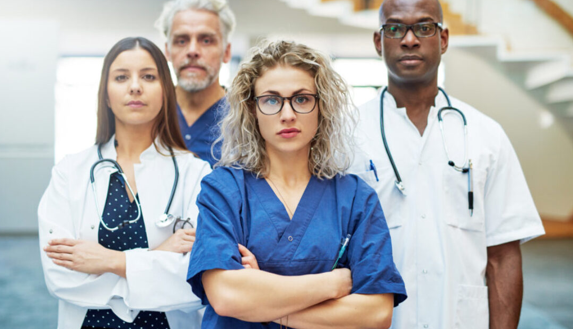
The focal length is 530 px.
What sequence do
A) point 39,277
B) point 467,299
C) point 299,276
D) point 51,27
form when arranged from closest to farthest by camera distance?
1. point 299,276
2. point 467,299
3. point 39,277
4. point 51,27

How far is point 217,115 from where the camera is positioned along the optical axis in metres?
2.03

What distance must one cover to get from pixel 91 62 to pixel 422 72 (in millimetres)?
8228

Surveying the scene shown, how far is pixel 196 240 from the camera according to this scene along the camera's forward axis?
1245 millimetres

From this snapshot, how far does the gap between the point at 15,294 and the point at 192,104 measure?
2961 millimetres

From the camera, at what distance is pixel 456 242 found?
149 cm

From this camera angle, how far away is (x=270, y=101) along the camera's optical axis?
131cm

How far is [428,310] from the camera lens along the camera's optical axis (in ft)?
4.89

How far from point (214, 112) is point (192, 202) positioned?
0.61m

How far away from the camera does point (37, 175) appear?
6.32m

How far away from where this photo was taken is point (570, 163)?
6854mm

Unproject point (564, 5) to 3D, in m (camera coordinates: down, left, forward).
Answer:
(-1.53, -2.67, 5.20)

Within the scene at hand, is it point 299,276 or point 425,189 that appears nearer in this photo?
point 299,276

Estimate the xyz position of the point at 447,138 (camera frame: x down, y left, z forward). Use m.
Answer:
(-0.08, -0.48, 1.59)

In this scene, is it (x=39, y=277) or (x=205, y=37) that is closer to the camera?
(x=205, y=37)

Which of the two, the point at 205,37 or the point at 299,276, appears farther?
the point at 205,37

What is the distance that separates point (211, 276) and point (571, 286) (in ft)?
14.4

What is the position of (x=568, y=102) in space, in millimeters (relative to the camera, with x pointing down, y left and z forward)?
(-692, -3162, 6056)

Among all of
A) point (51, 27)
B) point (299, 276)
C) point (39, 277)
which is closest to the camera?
point (299, 276)

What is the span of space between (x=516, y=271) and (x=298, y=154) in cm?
74

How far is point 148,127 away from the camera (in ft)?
5.37

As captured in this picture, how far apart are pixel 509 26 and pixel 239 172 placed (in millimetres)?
4929

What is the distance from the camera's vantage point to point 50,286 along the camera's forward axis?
145cm
